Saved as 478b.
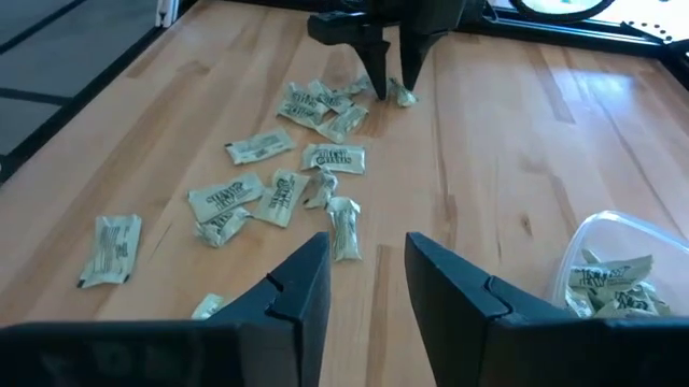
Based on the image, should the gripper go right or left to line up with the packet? left
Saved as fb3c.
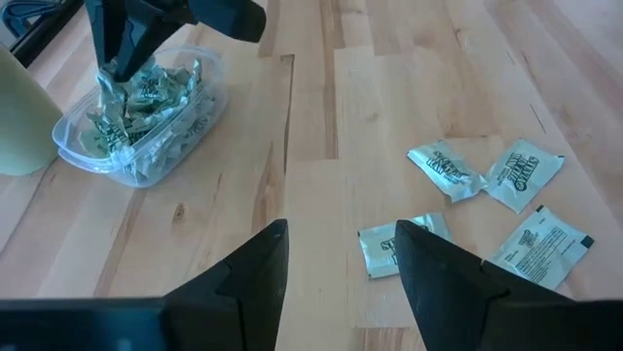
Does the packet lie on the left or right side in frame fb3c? right
